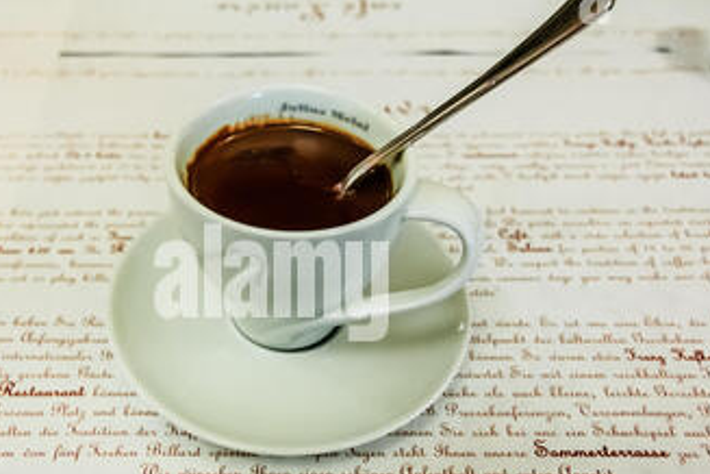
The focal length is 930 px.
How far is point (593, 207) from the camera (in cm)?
40.9
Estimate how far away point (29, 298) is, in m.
0.374
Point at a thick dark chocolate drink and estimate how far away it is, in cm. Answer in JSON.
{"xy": [285, 177], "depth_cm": 34.3}
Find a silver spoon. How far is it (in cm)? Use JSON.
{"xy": [500, 70], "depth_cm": 30.8}
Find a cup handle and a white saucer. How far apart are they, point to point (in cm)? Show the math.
Cup handle: at (461, 272), depth ≈ 33.1 cm
White saucer: at (287, 383), depth ≈ 33.5 cm
Gap across the image ≈ 7.3 cm
Depth gap = 33.5 − 33.1 = 0.4 cm
Total distance = √(gap across the image² + depth gap²) = √(7.3² + 0.4²) = 7.3 cm
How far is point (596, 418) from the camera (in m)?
0.334
